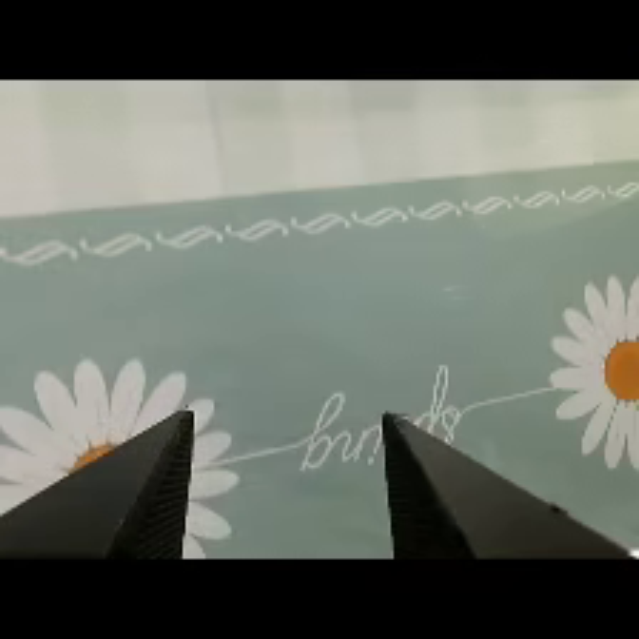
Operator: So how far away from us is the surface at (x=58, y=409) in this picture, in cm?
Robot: 31.0 centimeters.
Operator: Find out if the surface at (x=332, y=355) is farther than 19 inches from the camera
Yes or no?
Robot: No.
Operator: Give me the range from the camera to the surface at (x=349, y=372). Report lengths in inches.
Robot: 14.2 inches.
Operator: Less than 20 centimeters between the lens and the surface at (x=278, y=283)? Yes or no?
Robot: No.
